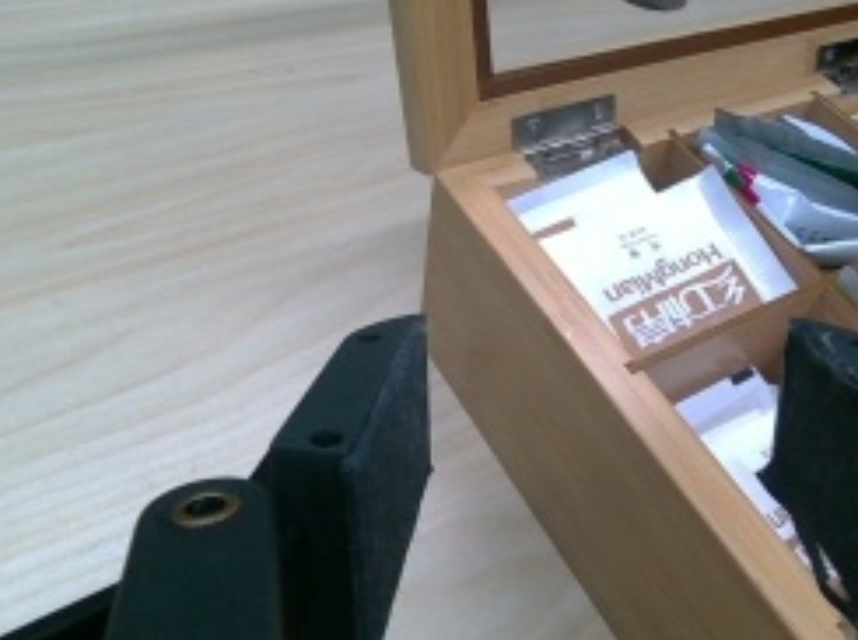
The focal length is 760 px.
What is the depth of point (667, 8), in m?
0.457
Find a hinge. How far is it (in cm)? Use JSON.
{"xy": [565, 138], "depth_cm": 23.0}
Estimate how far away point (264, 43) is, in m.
0.361
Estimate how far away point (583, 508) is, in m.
0.202
